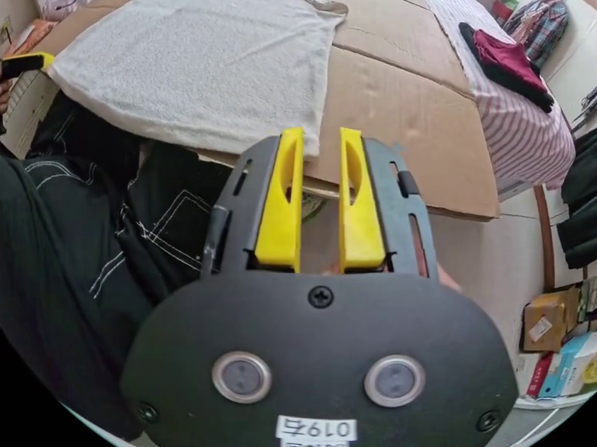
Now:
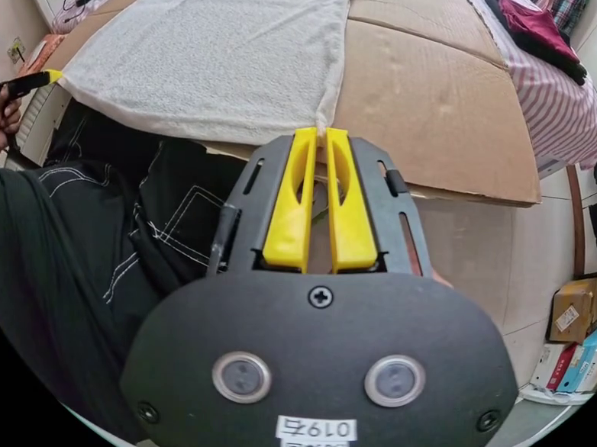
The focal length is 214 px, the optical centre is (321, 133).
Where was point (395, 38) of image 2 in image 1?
[373, 67]
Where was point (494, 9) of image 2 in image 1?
[468, 41]
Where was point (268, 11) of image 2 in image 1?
[260, 31]
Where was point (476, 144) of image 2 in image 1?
[439, 165]
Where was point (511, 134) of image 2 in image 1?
[473, 157]
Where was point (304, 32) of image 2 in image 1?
[292, 55]
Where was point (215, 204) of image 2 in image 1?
[203, 209]
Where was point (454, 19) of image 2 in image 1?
[429, 50]
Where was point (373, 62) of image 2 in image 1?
[352, 88]
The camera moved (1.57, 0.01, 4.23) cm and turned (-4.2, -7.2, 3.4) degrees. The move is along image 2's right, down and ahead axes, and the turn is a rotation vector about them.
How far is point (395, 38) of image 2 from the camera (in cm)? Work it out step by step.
In image 1: (373, 67)
Lens distortion: too large to triangulate
Estimated depth: about 43.6 cm
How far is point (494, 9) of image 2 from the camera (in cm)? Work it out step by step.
In image 1: (468, 41)
Lens distortion: too large to triangulate
Estimated depth: about 68.7 cm
